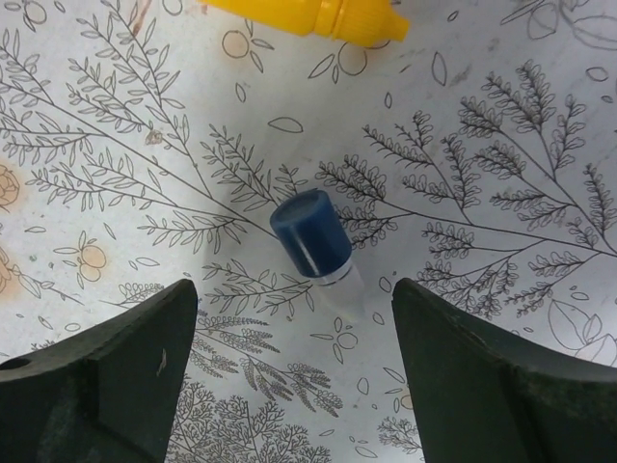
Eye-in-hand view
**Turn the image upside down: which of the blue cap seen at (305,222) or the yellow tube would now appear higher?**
the blue cap

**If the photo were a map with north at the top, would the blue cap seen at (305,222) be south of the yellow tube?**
yes

